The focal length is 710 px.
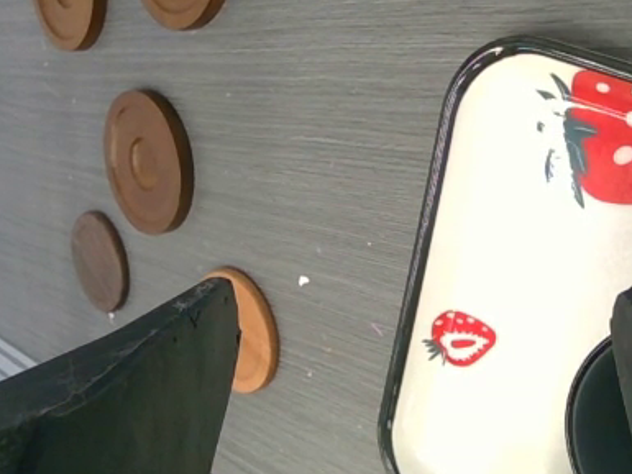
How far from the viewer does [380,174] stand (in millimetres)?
388

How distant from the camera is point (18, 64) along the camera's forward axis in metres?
0.716

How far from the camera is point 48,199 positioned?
72.6cm

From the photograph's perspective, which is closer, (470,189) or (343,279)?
(470,189)

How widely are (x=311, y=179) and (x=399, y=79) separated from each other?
0.309 feet

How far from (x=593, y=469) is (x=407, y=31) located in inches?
8.96

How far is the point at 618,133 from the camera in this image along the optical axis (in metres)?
0.275

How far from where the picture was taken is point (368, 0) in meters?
0.370

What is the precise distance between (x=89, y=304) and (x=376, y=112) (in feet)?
1.375

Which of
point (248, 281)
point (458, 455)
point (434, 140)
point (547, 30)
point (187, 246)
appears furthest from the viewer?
point (187, 246)

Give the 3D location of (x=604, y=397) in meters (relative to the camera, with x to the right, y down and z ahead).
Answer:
(0.092, 0.051, 0.215)

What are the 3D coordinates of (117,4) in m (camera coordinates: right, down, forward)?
(-0.146, -0.177, 0.562)

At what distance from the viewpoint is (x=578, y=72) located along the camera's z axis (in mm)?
281

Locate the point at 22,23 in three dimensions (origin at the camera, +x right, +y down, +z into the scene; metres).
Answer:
(-0.263, -0.196, 0.694)

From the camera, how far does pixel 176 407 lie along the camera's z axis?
121mm

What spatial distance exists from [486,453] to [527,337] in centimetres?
7.4

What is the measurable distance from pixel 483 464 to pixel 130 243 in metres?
0.365

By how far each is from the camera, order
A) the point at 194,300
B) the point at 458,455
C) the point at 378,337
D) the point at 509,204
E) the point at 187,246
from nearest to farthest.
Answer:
the point at 194,300
the point at 509,204
the point at 458,455
the point at 378,337
the point at 187,246

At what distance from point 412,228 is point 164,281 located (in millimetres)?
272

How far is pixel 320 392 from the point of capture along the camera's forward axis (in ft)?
1.537

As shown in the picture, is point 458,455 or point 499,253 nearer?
point 499,253

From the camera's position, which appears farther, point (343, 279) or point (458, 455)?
point (343, 279)

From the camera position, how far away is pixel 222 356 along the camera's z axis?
144 mm
